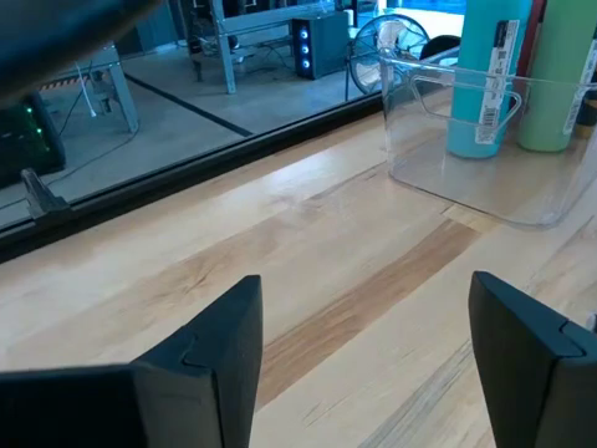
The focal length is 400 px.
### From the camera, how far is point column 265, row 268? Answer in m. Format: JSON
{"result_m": 0.278}

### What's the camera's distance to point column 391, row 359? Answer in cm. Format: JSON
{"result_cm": 20.7}

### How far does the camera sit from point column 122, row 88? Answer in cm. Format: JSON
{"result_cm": 278.1}

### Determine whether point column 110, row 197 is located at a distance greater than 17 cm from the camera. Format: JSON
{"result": true}

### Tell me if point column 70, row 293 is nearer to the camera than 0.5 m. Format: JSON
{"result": true}

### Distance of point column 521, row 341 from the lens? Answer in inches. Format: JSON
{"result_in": 2.9}

